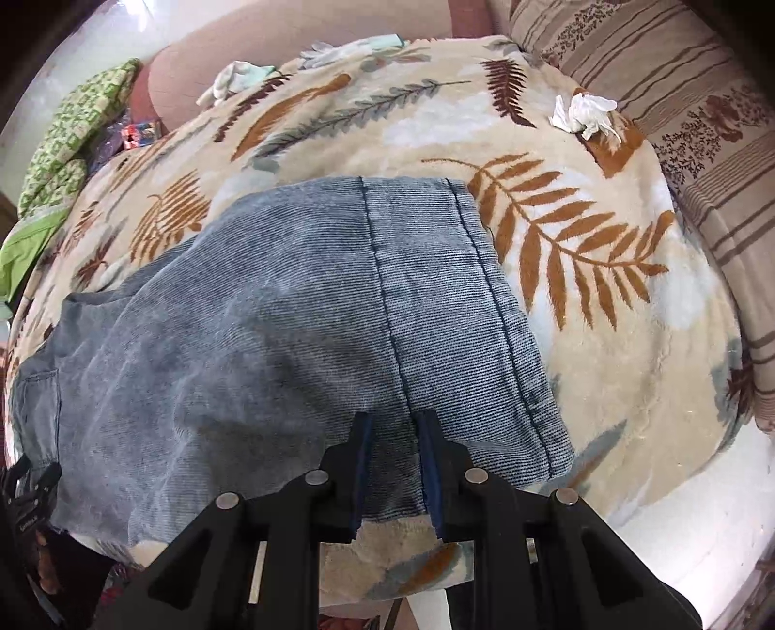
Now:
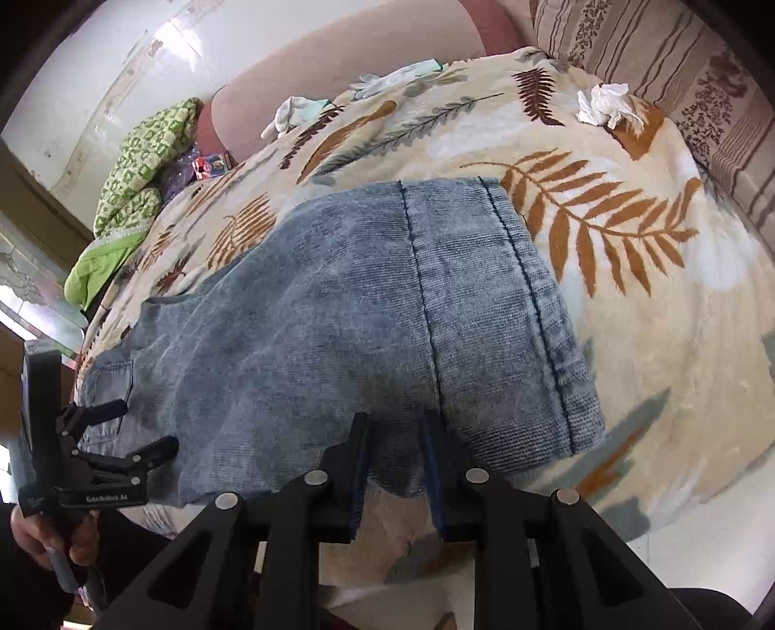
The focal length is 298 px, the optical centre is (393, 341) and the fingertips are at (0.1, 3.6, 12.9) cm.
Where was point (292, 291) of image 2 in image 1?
[234, 309]
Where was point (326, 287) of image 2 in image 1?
[277, 308]
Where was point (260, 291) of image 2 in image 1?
[195, 301]
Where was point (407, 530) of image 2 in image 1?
[381, 558]
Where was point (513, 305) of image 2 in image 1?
[486, 338]
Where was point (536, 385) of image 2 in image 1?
[510, 421]
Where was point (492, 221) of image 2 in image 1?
[459, 235]
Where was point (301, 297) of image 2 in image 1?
[246, 320]
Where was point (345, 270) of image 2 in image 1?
[298, 288]
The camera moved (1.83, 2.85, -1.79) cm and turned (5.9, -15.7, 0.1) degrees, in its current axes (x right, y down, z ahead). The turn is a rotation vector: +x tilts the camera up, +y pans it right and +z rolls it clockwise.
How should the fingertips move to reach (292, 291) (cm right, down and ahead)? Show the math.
Match in image 1: (234, 309)
Lens distortion: noticeable, but triangulation still works here
Corrected for the turn = (234, 309) rotated by (-5.9, 15.7, -0.1) degrees = (328, 342)
Parallax in y = 342 - 291 = 51 px
Pixels from centre = 342 - 341 = 1 px
Depth = (focal length × move down - pixels from centre × move ahead) / parallax = (298 × 2.85 - 1 × (-1.79)) / 51 = (849.3 - (-1.79)) / 51 = 851.09 / 51 = 16.7 cm
Right of the camera ≈ -6.0 cm
Down from the camera ≈ -2.9 cm
Offset = (right, down, depth) - fingertips = (-6.0, -2.9, 16.7) - (0.1, 3.6, 12.9) = (-6.1, -6.5, 3.8) cm
Would closing now pinch that exact spot? no
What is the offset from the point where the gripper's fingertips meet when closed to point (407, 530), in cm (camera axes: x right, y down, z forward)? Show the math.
Match in image 1: (381, 558)
Lens distortion: too large to triangulate
Depth ≈ 11.7 cm
Right of the camera ≈ 0.7 cm
Down from the camera ≈ 8.7 cm
Offset = (right, down, depth) - fingertips = (0.7, 8.7, 11.7) - (0.1, 3.6, 12.9) = (0.6, 5.1, -1.2) cm
Would closing now pinch that exact spot? no
